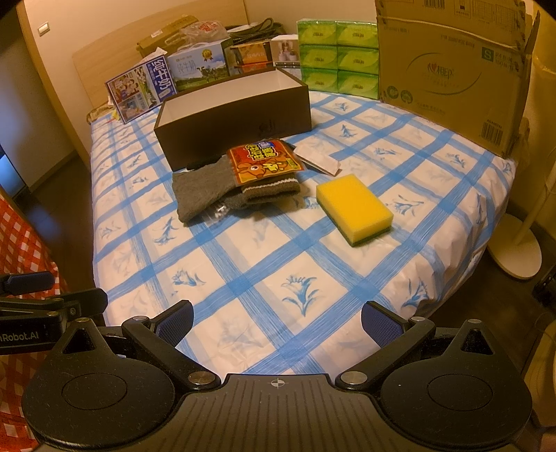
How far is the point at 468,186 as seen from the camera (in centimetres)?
37.9

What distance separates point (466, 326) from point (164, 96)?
1246mm

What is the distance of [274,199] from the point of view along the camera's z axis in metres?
0.390

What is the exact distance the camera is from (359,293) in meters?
0.303

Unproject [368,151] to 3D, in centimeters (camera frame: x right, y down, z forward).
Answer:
(18.7, -18.3, 49.1)

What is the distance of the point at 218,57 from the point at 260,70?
0.396 m

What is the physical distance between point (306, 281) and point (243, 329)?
0.100m

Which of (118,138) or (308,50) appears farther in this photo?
(118,138)

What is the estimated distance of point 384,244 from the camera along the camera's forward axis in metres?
0.342

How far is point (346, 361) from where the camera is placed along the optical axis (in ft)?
0.849

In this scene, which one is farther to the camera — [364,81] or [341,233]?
[364,81]

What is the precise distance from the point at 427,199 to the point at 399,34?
45.5 cm

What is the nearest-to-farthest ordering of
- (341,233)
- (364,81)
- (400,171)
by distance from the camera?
(341,233) < (400,171) < (364,81)

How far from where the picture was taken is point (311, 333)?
0.928 feet

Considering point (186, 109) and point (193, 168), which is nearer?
point (193, 168)

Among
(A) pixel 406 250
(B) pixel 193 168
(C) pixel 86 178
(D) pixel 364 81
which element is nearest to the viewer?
(A) pixel 406 250

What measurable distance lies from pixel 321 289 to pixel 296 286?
1.30 inches

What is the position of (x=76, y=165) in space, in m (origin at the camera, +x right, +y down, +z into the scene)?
(-2.158, -0.801, 2.085)

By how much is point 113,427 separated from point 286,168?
1.276 feet

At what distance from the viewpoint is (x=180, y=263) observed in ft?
1.245

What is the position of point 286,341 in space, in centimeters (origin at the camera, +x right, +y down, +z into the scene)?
(1.0, 11.7, 28.2)

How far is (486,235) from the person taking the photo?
388mm

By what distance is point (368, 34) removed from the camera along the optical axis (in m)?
0.524
